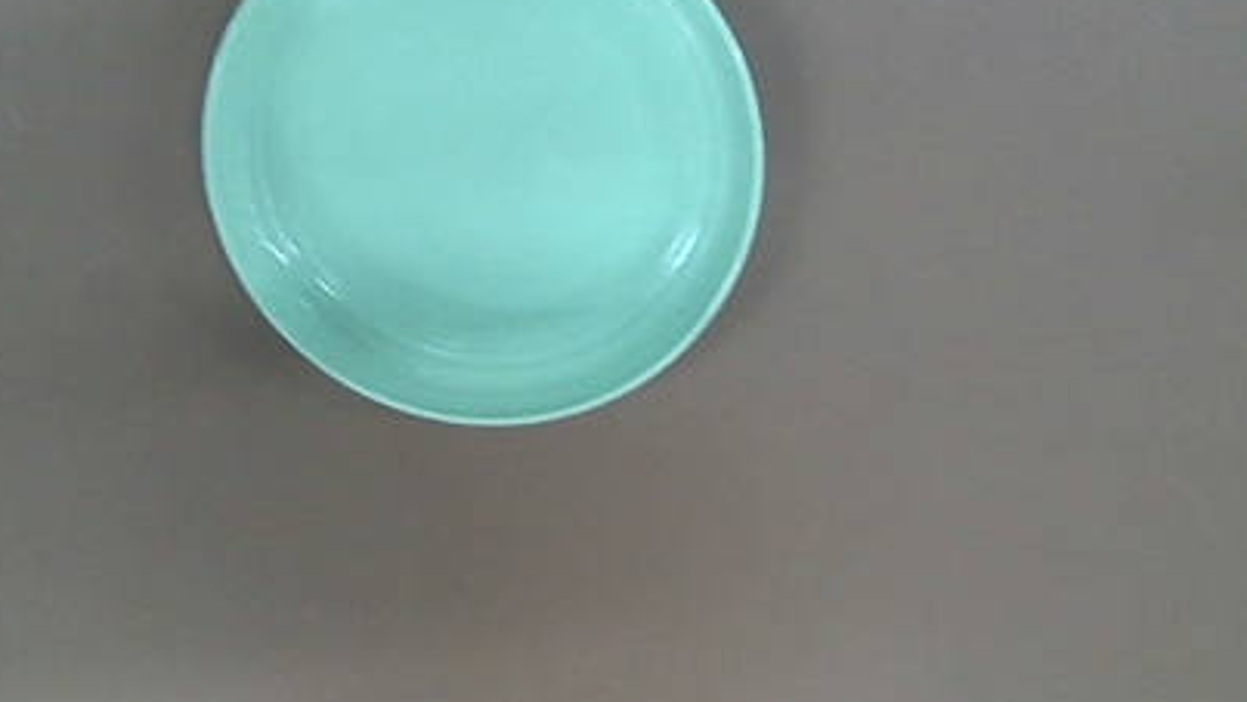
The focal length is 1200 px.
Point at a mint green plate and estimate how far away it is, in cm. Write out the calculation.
Pixel: (484, 128)
Edges: (205, 151), (762, 151)
Apparent size = 762 - 205 = 557 px
Real size ≈ 19.7 cm
Depth = focal length · real size / apparent size = 1200 · 19.7 / 557 = 42.4 cm
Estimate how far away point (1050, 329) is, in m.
0.469
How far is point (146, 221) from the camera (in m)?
0.461
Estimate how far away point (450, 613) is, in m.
0.525
